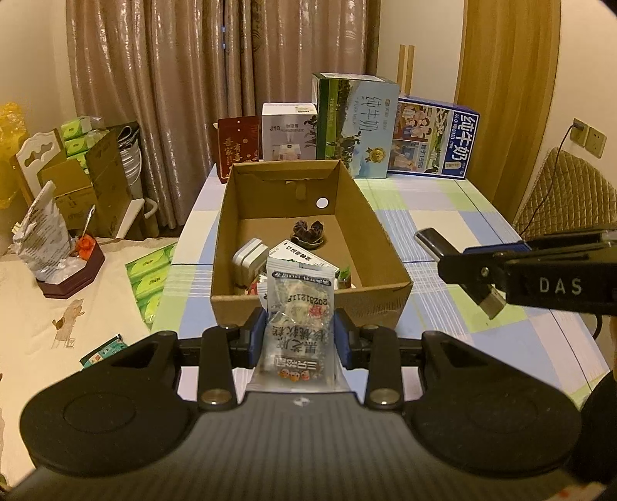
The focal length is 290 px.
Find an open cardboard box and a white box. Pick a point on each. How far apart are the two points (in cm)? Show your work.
Open cardboard box: at (386, 301), depth: about 30.1 cm
White box: at (289, 131), depth: about 66.8 cm
Offset in the image plane: about 35.9 cm
Depth offset = 66.8 - 30.1 = 36.7 cm
Straight-line distance = sqrt(offset in the image plane^2 + depth offset^2) = sqrt(35.9^2 + 36.7^2) = 51.3 cm
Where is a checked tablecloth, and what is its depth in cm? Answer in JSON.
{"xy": [444, 208], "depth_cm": 66.9}
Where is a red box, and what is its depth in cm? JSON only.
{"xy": [239, 143], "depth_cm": 68.2}
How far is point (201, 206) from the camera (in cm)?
64.9
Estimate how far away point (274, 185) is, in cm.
56.2
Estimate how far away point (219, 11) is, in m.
1.08
